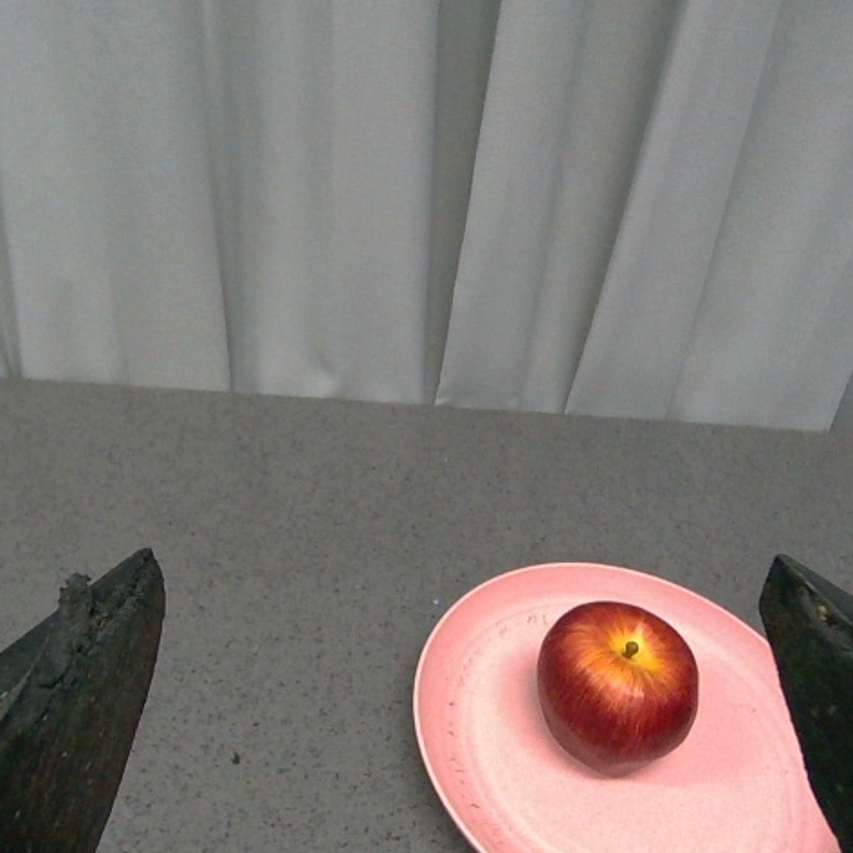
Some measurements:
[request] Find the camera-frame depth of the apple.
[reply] 34.4 cm.
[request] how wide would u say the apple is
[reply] 7.6 cm.
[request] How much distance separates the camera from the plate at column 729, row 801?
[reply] 36.2 cm.
